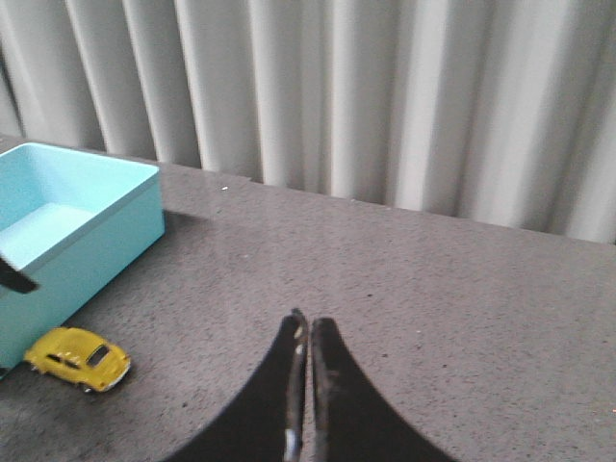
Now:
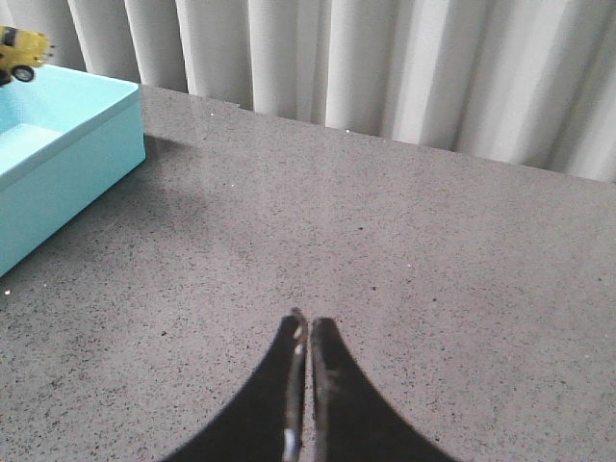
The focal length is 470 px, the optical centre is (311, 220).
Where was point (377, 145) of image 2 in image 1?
[382, 213]
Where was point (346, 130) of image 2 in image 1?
[352, 199]
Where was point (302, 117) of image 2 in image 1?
[310, 188]
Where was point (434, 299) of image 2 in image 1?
[444, 365]
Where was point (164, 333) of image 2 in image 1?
[184, 405]
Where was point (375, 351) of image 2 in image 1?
hidden
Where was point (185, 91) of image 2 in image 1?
[199, 168]
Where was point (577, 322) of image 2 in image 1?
[585, 385]
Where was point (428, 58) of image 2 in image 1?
[425, 133]
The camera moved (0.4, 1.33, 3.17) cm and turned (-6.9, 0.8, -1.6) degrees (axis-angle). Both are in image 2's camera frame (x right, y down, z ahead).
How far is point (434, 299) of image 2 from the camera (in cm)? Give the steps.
In image 1: (444, 365)
Lens distortion: small
Corrected for the turn = (444, 365) rotated by (6.9, -0.8, 1.6) degrees = (430, 308)
Disparity in y = 308 - 299 = 9 px, too small to triangulate
Depth by eye ≈ 46.1 cm
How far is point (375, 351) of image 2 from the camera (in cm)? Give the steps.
In image 1: hidden, so can't triangulate
Depth by eye ≈ 41.5 cm
